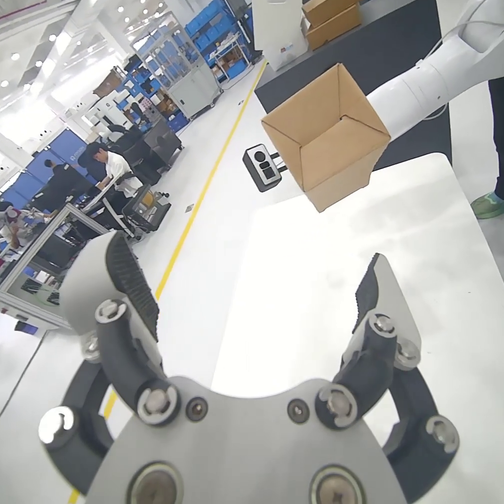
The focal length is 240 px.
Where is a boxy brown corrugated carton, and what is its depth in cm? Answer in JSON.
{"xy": [329, 136], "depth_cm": 21.1}
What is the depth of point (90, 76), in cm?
603.8
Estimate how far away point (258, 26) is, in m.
0.962
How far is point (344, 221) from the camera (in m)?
0.646
